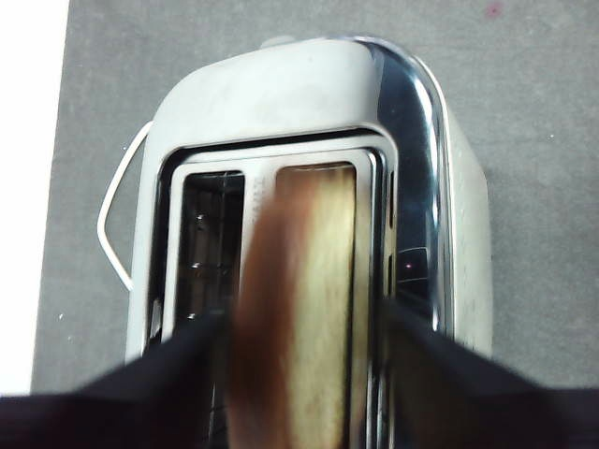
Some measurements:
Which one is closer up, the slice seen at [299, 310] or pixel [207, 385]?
pixel [207, 385]

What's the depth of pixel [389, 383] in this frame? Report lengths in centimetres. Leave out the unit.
14.4

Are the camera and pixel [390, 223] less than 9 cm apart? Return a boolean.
False

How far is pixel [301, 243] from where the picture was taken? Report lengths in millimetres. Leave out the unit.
143

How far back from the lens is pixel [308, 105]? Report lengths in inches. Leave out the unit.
6.7

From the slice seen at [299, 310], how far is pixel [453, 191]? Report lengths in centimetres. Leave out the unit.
7.2

